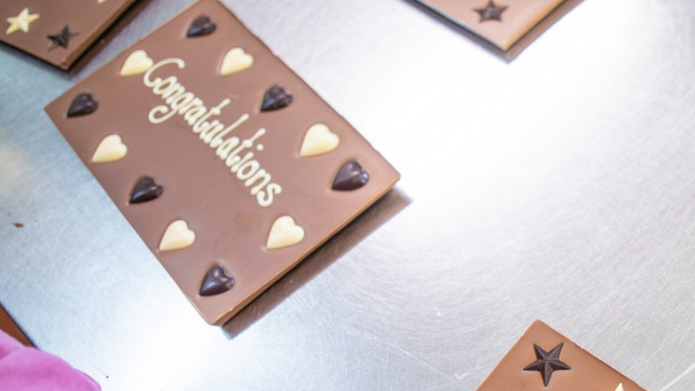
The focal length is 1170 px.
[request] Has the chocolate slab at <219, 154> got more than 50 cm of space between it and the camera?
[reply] yep
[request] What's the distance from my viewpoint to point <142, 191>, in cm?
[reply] 63 cm
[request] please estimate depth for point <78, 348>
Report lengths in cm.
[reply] 61 cm
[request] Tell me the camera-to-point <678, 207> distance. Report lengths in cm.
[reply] 60 cm
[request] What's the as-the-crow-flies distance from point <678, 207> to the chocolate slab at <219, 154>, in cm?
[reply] 25 cm
